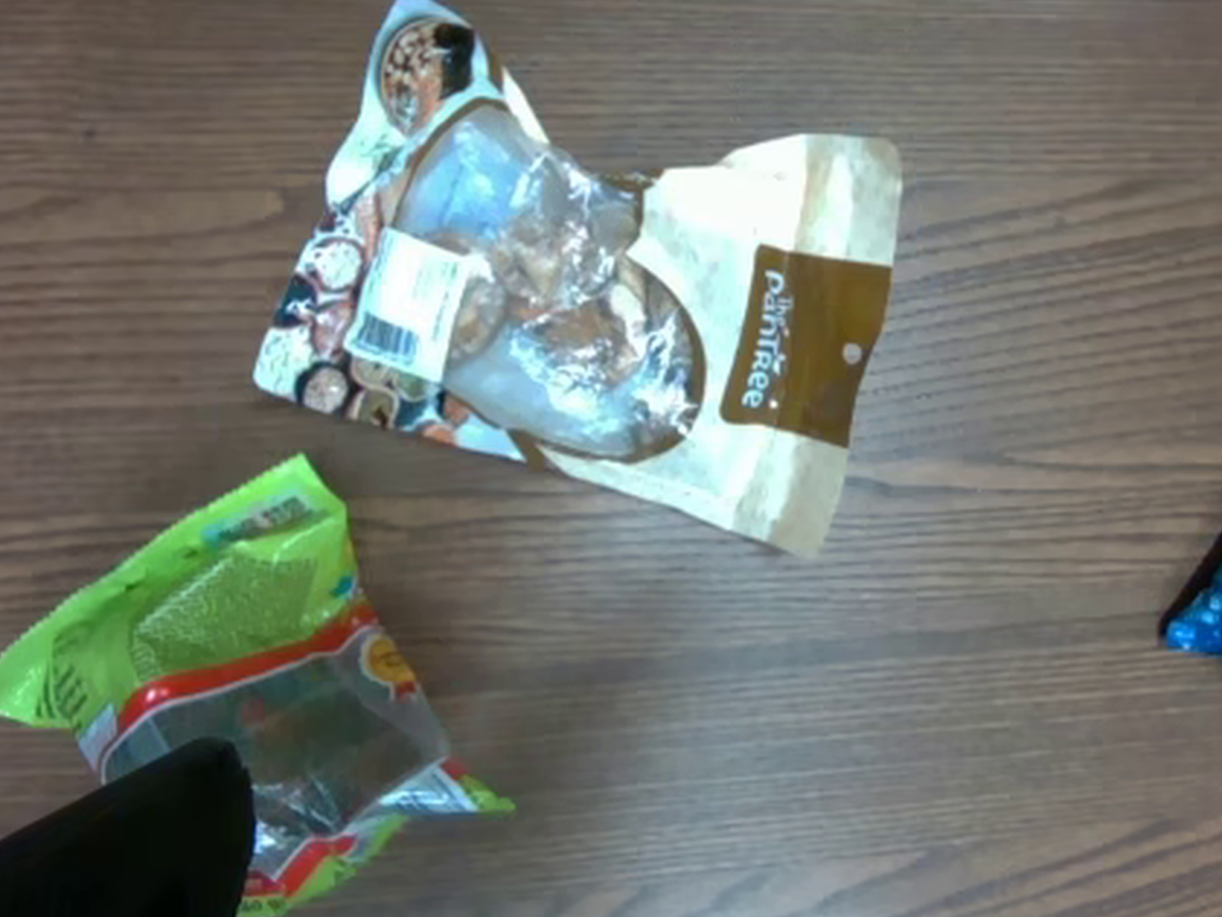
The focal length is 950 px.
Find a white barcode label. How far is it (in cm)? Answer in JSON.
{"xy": [402, 315], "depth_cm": 34.1}
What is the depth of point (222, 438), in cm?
36.0
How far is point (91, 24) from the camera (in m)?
0.360
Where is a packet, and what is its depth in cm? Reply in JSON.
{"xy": [597, 327], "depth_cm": 35.5}
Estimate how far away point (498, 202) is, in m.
0.340
